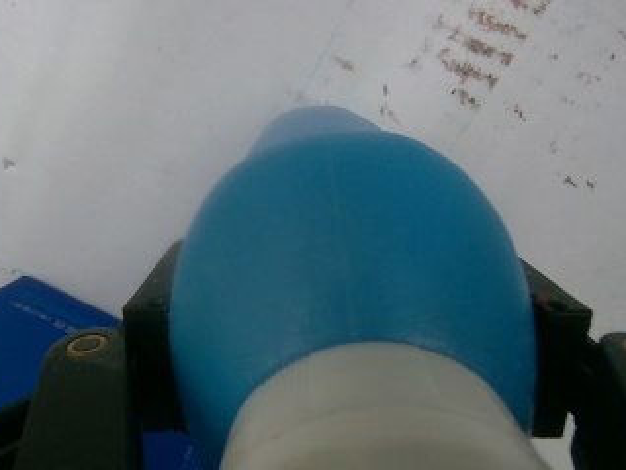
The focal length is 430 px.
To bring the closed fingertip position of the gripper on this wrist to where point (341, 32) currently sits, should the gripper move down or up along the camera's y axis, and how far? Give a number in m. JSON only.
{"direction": "up", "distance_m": 0.102}

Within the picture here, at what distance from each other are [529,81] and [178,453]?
0.771ft

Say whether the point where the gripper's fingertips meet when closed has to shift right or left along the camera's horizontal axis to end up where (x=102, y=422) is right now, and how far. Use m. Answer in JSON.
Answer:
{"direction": "left", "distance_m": 0.032}

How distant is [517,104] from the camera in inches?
8.33

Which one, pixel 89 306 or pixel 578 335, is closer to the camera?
pixel 578 335

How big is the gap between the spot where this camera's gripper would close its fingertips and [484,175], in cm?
14.1

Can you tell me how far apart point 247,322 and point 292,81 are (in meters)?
0.168

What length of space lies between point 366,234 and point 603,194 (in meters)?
0.217

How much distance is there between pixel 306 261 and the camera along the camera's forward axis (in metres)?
0.062

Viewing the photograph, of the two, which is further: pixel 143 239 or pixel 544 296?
pixel 143 239

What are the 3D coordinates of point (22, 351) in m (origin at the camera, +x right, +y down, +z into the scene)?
(-0.134, 0.054, 0.188)

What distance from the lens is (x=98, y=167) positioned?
21.2 centimetres

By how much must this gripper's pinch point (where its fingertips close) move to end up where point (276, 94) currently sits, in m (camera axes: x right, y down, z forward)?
(-0.022, -0.076, 0.092)

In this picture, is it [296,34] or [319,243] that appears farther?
[296,34]

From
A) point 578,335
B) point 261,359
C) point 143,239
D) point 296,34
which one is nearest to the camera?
point 261,359

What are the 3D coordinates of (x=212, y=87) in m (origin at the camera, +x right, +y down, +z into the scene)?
(-0.049, -0.072, 0.204)

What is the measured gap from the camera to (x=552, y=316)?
7.9 centimetres

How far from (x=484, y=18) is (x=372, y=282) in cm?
18.9

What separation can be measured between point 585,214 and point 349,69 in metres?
0.146

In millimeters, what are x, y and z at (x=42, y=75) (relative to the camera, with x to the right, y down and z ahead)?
(-132, -78, 199)

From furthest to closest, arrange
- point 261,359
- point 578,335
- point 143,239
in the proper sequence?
point 143,239 > point 578,335 > point 261,359

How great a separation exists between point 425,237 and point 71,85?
20.5 cm

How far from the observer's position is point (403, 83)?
0.207 metres

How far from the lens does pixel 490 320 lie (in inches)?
2.57

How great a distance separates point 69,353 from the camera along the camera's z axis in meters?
0.068

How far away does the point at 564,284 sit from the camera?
24.0 centimetres

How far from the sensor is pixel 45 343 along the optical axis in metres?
0.198
